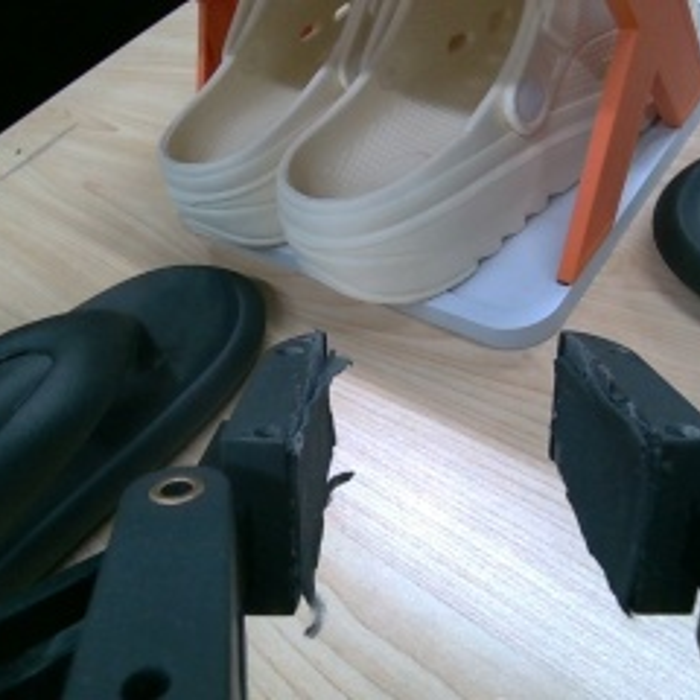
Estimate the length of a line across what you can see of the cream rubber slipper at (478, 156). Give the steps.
True size ≈ 10.0 cm
Edge pixels: (365, 70), (543, 206)
Size in pixels = sqrt((543 - 365)^2 + (206 - 70)^2) = 224 px
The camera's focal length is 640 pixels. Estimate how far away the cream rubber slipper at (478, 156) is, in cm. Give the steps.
Distance = focal length * true size / size in pixels = 640 * 10.0 / 224 = 28.6 cm
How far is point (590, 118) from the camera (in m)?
0.27
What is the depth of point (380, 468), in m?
0.23
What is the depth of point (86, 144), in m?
0.47
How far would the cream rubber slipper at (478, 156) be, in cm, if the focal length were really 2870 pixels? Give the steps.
Distance = focal length * true size / size in pixels = 2870 * 10.0 / 224 = 128.1 cm
